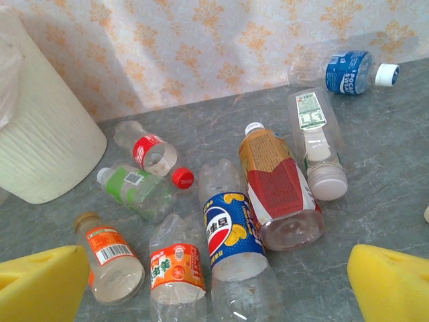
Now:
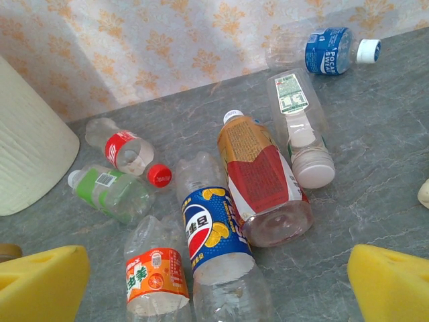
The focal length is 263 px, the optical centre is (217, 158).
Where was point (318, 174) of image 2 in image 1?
[331, 188]
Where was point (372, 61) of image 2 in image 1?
[390, 84]
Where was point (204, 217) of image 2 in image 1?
[225, 218]
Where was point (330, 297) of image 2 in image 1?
[336, 301]
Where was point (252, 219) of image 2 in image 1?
[268, 223]
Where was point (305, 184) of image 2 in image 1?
[319, 196]
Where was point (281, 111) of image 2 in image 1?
[300, 126]
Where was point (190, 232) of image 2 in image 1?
[211, 231]
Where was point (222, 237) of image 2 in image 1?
[240, 238]
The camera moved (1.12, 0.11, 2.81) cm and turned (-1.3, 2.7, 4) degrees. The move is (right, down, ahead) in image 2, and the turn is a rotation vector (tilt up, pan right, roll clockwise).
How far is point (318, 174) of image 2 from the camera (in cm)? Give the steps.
Same point in image 1: (331, 188)
Lens distortion: small
With the camera's turn undone = (331, 188) rotated by (1.3, -2.7, -4) degrees = (318, 174)
Shift in x = 318 − 318 = 0 px, too small to triangulate
Depth ≈ 26.0 cm
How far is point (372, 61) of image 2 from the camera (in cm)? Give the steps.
Same point in image 1: (390, 84)
Lens distortion: small
With the camera's turn undone = (390, 84) rotated by (1.3, -2.7, -4) degrees = (368, 69)
Shift in y = 69 − 61 = 8 px, too small to triangulate
Depth ≈ 34.6 cm
